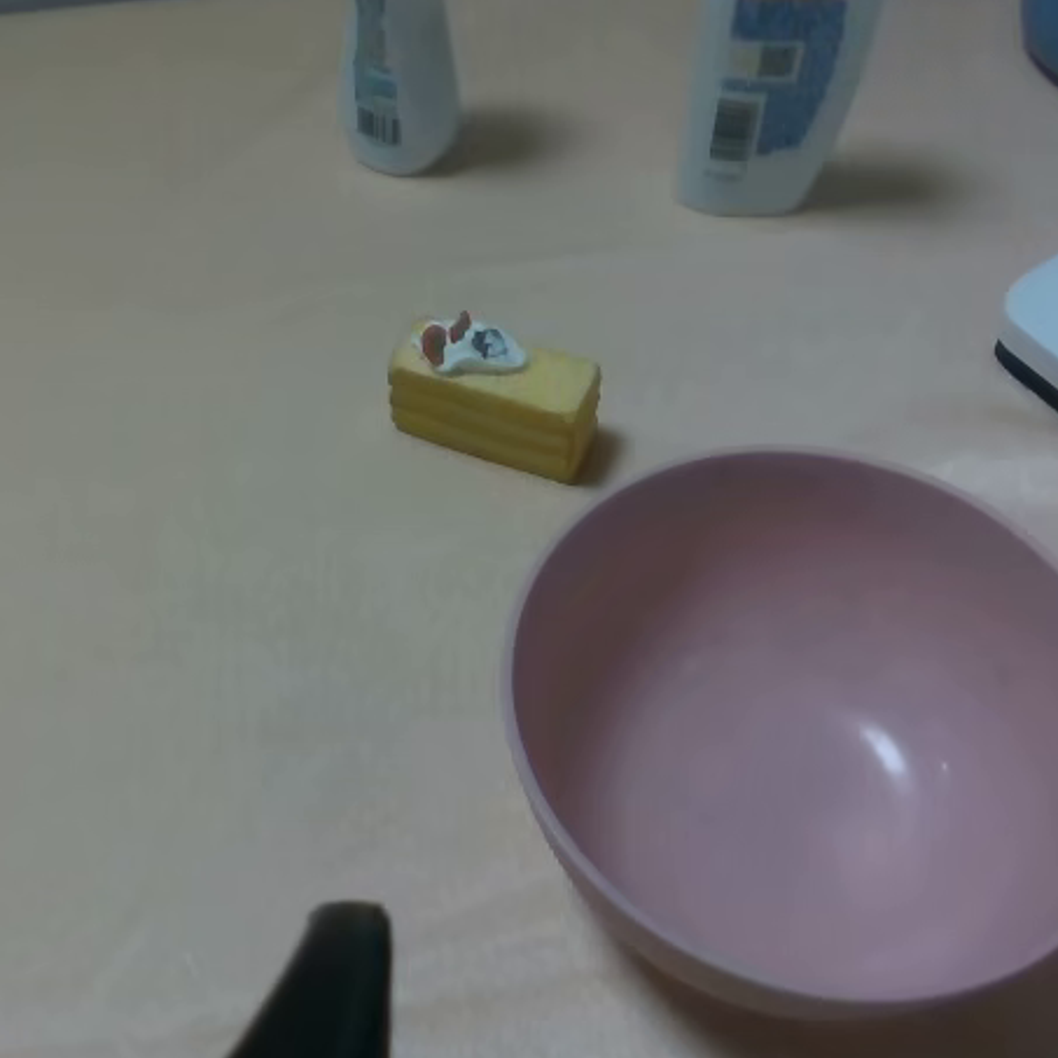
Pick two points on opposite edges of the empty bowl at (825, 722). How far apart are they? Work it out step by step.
True size ≈ 15.3 cm
Edge pixels: (701, 459), (949, 1000)
Size in pixels = √((949 − 701)² + (1000 − 459)²) = 595 px
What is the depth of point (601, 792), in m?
0.395
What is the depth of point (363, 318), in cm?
53.6
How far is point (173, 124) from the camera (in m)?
0.610
